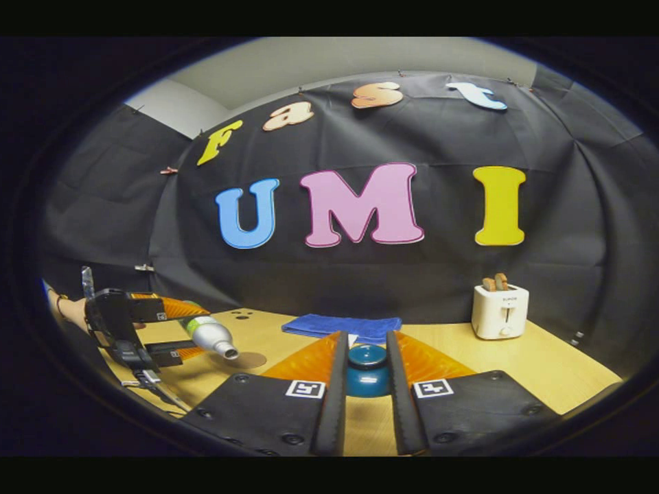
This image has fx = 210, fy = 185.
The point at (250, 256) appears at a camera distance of 791 mm.
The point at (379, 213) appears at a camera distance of 573 mm.
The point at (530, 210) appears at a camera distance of 367 mm.
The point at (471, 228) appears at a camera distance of 470 mm.
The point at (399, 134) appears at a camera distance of 515 mm.
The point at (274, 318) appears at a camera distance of 762 mm.
